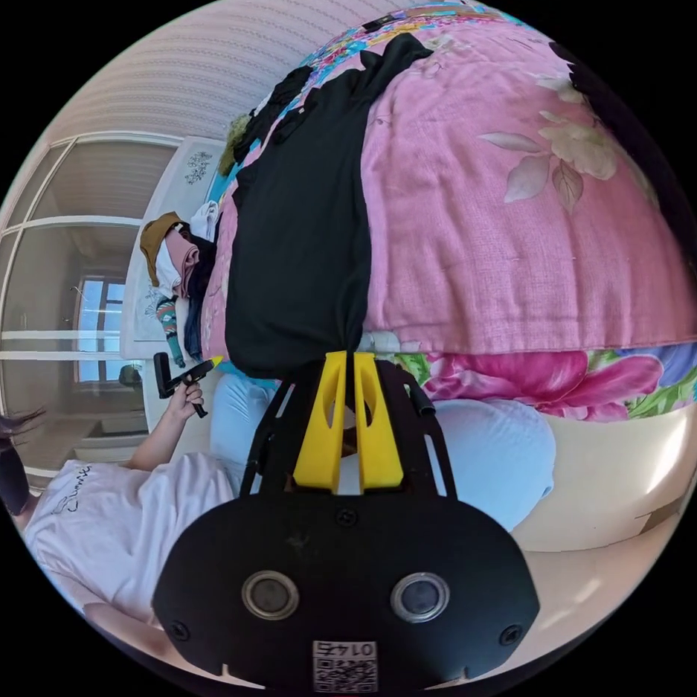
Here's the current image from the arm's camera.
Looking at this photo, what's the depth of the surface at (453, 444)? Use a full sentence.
The image puts the surface at (453, 444) at a depth of 5.5 in.
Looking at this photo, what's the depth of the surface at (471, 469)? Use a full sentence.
The image puts the surface at (471, 469) at a depth of 4.7 in.
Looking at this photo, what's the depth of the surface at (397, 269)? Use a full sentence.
The image puts the surface at (397, 269) at a depth of 6.1 in.
